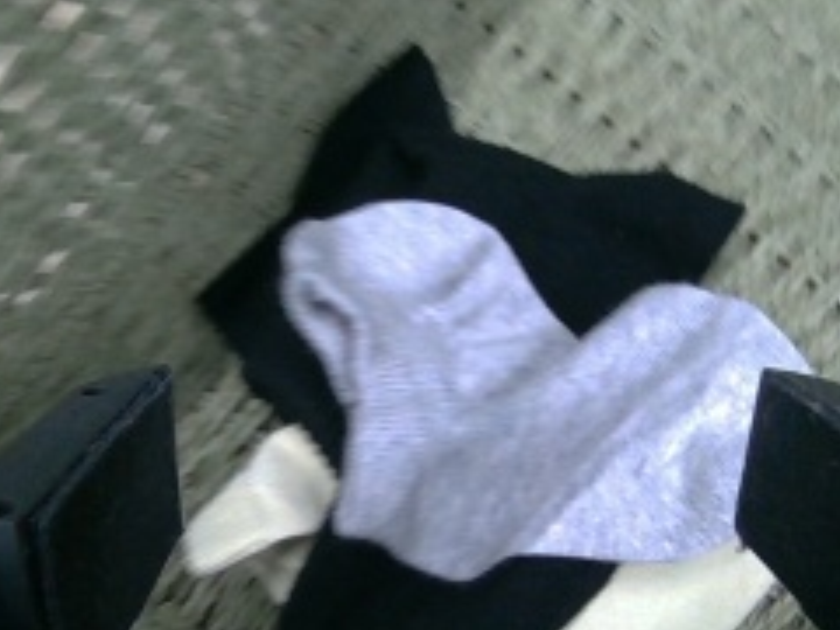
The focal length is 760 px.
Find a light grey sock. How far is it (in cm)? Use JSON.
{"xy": [547, 442], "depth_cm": 15.4}
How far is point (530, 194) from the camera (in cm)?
19.3
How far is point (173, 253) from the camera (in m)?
0.217
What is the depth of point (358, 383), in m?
0.150
